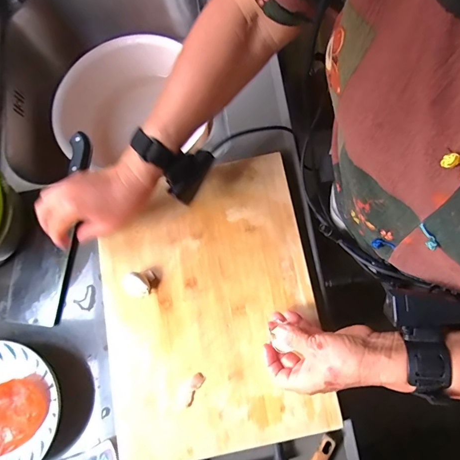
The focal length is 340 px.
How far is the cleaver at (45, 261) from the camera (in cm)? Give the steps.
Endpoints: (73, 133), (31, 325)
Physical span ≈ 29.2 cm
Span in the image = √((73 - 31)² + (325 - 133)²) = 197 px
Depth = focal length · physical span / span in the image = 340 · 29.2 / 197 = 50.4 cm
